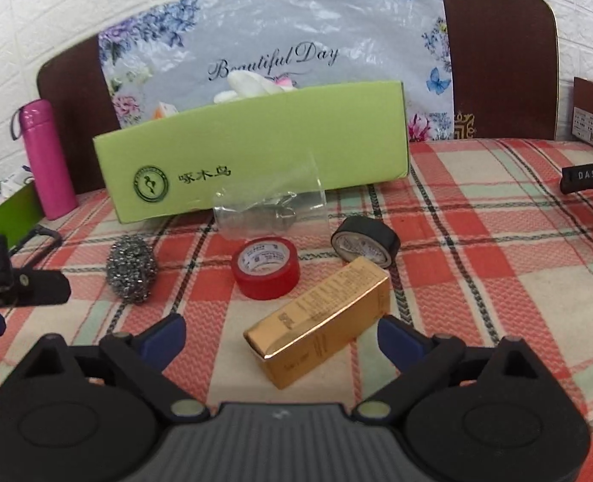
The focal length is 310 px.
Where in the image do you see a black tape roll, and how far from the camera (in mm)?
[365, 243], 211 mm

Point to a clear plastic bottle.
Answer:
(267,215)

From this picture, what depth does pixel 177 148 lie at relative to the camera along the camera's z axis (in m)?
0.247

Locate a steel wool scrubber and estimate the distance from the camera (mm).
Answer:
(130,268), 207 mm

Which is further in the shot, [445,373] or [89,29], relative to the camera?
[89,29]

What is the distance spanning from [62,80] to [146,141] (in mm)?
335

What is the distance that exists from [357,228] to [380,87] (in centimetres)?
12.3

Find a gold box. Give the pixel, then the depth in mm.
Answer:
(318,322), 151 mm

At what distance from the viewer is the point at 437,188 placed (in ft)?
0.960

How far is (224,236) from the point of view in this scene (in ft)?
0.895

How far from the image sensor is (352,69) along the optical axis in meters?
0.364

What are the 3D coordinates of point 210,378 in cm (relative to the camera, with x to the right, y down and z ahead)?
(-4.8, 7.9, 16.4)

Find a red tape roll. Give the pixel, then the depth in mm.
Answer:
(267, 268), 210 mm

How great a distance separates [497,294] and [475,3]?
394 mm

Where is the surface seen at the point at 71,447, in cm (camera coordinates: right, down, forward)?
(-3.8, 3.6, 3.6)

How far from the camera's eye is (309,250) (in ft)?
0.802

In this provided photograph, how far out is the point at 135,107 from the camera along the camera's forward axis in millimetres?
392

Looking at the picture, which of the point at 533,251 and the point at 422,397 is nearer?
the point at 422,397

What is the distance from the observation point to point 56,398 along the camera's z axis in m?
0.046

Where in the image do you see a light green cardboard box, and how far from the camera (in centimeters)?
(254,168), 26.0 centimeters

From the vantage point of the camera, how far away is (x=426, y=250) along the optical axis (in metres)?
0.223

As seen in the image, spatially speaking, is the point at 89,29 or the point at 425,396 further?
the point at 89,29

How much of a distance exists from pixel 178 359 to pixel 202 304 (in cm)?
4.7
